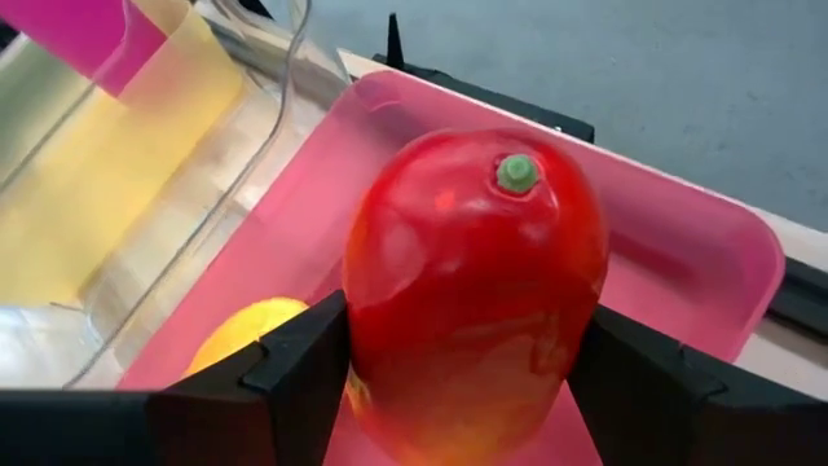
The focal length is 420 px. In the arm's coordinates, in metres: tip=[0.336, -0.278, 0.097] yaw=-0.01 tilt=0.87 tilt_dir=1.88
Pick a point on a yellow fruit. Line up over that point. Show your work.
Yellow fruit: pixel (265, 315)
Where the gripper would land: (454, 305)
Offset right in the image ≈ -0.097 m
Offset up in the image ≈ 0.017 m, ignoring height (the point only appears below the landing spot because of the viewpoint)
Image right, in the arm's axes = (cos(yaw), sin(yaw)) = (cos(-0.01), sin(-0.01)) = (1.000, -0.010)
Image up, in the arm's axes = (-sin(yaw), cos(yaw)) = (0.010, 1.000)
Move = offset right × image right + offset up × image up = -0.097 × (1.000, -0.010) + 0.017 × (0.010, 1.000) = (-0.097, 0.018) m
New position = tip + move = (0.336, -0.278) + (-0.097, 0.018) = (0.239, -0.260) m
Length of the move = √((-0.097)² + 0.018²) = 0.099 m
Lined up before the move (within 0.02 m)? 0.099 ≥ 0.02, so no
